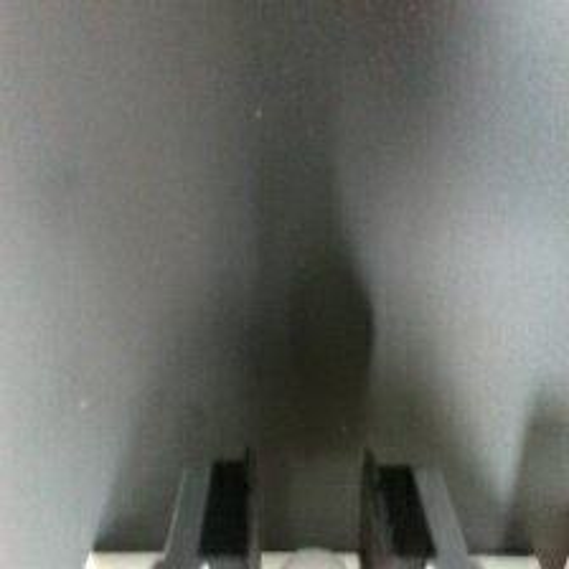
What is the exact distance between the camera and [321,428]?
9.8cm

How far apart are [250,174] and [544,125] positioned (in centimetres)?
5.6

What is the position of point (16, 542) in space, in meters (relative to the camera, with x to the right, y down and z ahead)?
(-0.077, 0.042, 0.113)

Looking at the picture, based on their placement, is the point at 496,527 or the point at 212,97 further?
the point at 496,527

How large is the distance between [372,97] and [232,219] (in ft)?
0.100

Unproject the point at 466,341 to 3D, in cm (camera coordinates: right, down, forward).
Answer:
(4.0, 0.8, 9.0)

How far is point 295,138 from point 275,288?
0.019m

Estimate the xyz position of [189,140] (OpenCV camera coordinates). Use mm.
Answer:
(-19, -15, 77)

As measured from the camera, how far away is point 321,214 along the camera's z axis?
0.267 ft

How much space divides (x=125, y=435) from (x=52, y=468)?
0.85 inches

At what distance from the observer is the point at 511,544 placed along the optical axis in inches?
4.29

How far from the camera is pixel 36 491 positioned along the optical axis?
0.106 m

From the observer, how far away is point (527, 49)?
0.234 ft

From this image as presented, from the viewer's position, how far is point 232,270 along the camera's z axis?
86 millimetres

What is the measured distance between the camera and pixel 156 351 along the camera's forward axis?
0.303 feet

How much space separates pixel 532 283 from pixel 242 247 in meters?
0.061

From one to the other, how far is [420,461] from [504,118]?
0.050 m

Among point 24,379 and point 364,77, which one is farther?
point 24,379

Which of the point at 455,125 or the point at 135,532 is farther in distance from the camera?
the point at 135,532

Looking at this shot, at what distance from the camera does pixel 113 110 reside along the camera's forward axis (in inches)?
3.00

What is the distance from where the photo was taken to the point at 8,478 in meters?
0.105
